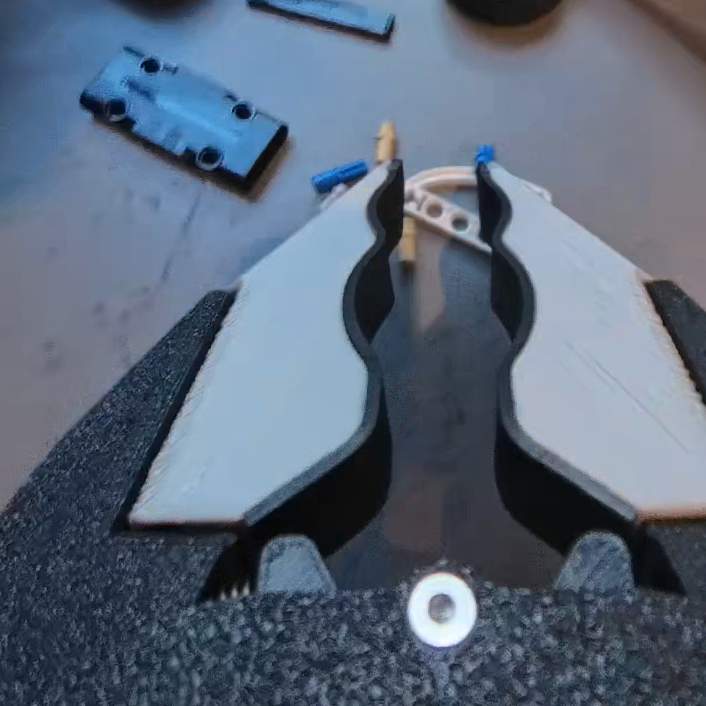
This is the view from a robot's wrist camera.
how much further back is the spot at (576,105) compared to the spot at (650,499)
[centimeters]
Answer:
9.3 centimeters.
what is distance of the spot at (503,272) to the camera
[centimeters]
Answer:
10.1 centimeters.
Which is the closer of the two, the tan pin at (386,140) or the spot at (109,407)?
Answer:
The spot at (109,407).
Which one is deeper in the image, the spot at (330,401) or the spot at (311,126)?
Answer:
The spot at (311,126).
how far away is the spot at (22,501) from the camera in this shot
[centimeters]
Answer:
7.5 centimeters.
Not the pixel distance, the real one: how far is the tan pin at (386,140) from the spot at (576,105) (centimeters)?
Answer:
5.9 centimeters.
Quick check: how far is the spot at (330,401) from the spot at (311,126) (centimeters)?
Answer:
11.7 centimeters.
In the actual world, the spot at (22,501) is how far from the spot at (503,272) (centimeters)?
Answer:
7.3 centimeters.
